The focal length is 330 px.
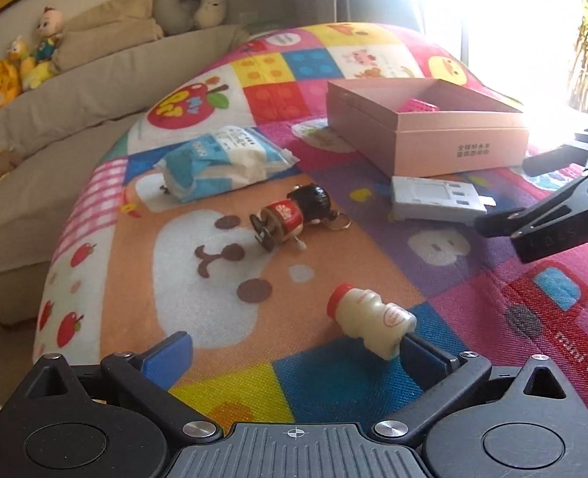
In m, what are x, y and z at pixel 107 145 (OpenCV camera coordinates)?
(-0.544, -0.281, 0.818)

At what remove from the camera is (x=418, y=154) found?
0.983 ft

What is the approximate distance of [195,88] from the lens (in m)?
0.518

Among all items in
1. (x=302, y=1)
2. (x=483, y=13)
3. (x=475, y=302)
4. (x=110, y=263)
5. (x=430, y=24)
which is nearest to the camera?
(x=475, y=302)

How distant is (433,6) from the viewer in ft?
8.111

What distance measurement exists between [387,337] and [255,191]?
0.703 feet

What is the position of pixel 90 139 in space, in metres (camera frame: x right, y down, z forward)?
(-0.683, -0.345, 0.910)

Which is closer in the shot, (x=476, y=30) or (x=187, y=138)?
(x=187, y=138)

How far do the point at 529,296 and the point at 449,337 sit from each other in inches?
2.94

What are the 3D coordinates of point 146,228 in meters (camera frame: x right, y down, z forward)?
(-0.136, -0.010, 0.279)

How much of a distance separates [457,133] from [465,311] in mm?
200

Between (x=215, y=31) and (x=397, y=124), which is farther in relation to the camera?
(x=215, y=31)

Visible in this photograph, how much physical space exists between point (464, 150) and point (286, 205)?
0.209 meters

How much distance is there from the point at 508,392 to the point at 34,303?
1150mm

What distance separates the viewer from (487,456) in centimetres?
4.3

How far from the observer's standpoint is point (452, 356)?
0.325ft

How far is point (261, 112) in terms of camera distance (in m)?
0.504

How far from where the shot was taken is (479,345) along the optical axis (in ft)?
0.510

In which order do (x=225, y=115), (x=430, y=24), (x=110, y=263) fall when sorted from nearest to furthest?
(x=110, y=263) < (x=225, y=115) < (x=430, y=24)

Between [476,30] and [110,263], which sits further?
[476,30]

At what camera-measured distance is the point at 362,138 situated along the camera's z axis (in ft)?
1.157

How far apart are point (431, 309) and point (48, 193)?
87.0cm

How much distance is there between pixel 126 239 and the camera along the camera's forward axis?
267mm
